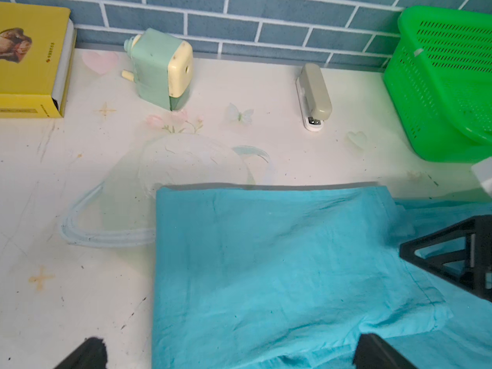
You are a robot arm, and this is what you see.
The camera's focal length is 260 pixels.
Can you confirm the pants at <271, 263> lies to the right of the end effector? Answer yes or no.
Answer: Yes.
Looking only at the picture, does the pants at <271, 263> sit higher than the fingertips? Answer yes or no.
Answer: Yes.
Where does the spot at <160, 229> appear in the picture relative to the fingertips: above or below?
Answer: Above.
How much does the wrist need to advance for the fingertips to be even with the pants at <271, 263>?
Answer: About 6.4 in.
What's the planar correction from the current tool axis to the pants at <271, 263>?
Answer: Right by 1.7 in, down by 4.7 in.
